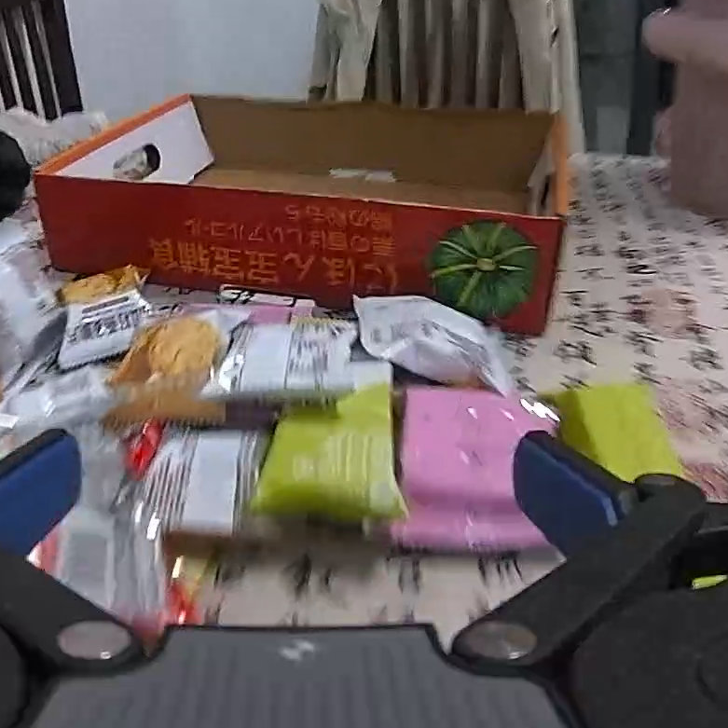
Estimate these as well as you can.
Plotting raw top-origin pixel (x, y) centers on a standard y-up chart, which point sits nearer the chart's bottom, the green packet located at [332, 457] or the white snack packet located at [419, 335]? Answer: the white snack packet
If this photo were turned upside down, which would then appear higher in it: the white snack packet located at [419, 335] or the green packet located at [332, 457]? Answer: the green packet
